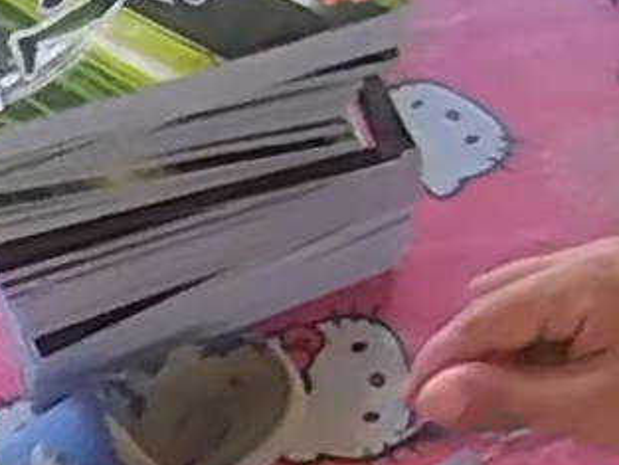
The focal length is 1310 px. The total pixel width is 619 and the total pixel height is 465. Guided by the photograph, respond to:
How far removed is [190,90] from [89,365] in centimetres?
17.4

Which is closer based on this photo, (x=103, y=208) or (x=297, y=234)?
(x=103, y=208)

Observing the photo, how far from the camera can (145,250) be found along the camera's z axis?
59.1cm

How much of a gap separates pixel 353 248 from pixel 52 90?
0.216 metres

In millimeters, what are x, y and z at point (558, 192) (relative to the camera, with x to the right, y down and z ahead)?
(133, -22, 705)

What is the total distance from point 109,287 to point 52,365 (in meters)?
0.048

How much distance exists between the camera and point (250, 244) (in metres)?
0.617

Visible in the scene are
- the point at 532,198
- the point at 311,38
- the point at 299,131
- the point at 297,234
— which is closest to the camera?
the point at 311,38

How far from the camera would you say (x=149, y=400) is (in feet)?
2.077

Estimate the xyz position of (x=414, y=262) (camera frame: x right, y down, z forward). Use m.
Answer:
(0.055, 0.015, 0.691)

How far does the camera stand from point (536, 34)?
778 mm

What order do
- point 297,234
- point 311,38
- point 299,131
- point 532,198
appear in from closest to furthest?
point 311,38 → point 299,131 → point 297,234 → point 532,198

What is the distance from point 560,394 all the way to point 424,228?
0.281m

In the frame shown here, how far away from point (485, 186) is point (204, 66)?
10.35 inches

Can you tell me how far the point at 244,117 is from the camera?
54.7 centimetres

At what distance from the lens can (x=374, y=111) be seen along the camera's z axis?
612 millimetres

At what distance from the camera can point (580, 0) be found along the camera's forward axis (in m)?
0.795

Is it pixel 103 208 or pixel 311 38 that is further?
pixel 103 208

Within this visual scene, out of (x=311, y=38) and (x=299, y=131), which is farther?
(x=299, y=131)

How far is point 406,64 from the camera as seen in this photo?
760mm

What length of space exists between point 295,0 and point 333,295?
20.6 centimetres

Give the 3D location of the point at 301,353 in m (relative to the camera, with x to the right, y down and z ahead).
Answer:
(-0.004, 0.060, 0.660)

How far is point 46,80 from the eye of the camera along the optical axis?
49.1 centimetres
